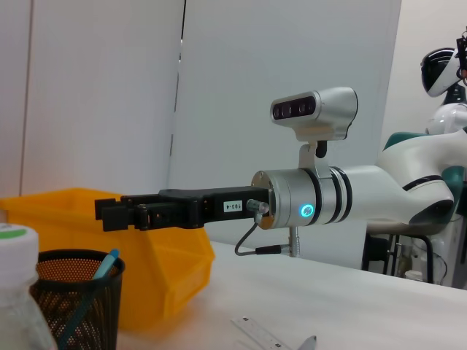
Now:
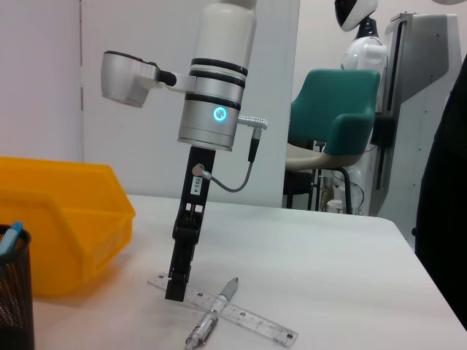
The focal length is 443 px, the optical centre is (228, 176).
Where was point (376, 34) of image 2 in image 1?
[464, 101]
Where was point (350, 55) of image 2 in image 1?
[436, 120]
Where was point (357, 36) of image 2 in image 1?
[444, 102]
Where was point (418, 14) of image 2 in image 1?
out of view
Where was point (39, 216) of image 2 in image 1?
[132, 248]
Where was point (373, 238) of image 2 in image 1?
[464, 312]
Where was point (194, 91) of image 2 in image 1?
moved
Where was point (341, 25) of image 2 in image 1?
[428, 90]
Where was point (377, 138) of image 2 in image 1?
[463, 209]
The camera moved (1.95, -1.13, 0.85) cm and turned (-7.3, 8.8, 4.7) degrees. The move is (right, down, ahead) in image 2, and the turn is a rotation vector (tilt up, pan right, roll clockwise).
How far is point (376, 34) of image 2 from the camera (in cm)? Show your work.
In image 1: (464, 101)
Lens distortion: small
With the camera's turn undone = (464, 101) rotated by (7.3, -8.8, -4.7) degrees = (380, 32)
Disparity in x = 380 - 376 = 4 px, too small to triangulate
Estimated depth ~ 202.0 cm
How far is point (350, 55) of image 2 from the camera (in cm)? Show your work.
In image 1: (436, 120)
Lens distortion: small
With the camera's turn undone = (436, 120) rotated by (7.3, -8.8, -4.7) degrees = (355, 52)
Disparity in x = 355 - 350 = 5 px, too small to triangulate
Estimated depth ~ 196.5 cm
